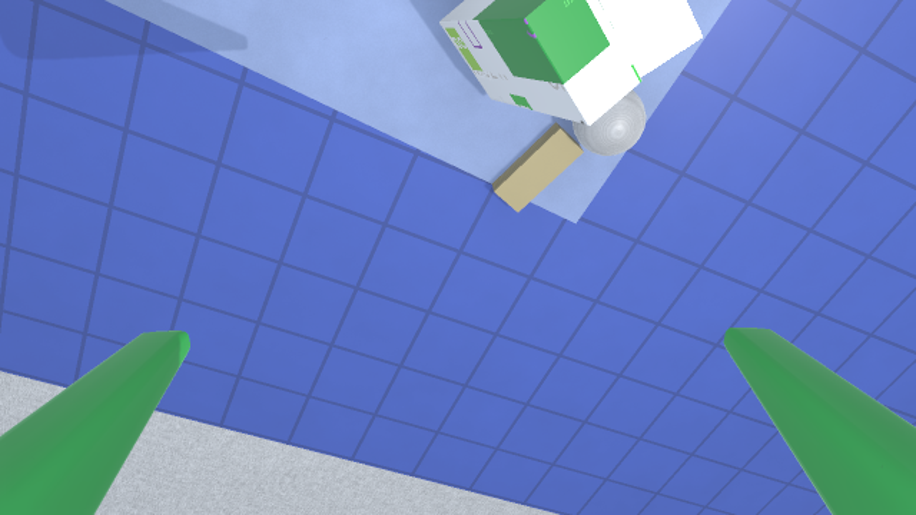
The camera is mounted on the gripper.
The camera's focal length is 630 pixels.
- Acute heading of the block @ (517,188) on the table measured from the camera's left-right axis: 46 degrees
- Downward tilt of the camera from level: 59 degrees
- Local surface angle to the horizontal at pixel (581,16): 19 degrees
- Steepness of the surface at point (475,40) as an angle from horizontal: 71 degrees
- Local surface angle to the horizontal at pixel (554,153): 0 degrees
